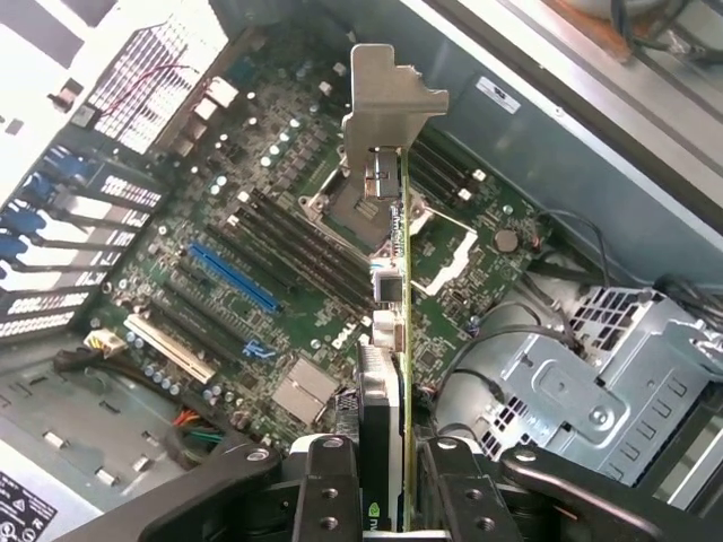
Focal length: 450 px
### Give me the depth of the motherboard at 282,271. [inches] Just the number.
15.1

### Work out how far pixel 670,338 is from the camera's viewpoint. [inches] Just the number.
11.6

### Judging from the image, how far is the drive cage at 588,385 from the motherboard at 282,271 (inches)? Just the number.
9.9

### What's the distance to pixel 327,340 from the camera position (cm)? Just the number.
38.7

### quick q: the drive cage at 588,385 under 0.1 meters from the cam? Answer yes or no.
no

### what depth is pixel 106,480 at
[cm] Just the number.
26.5

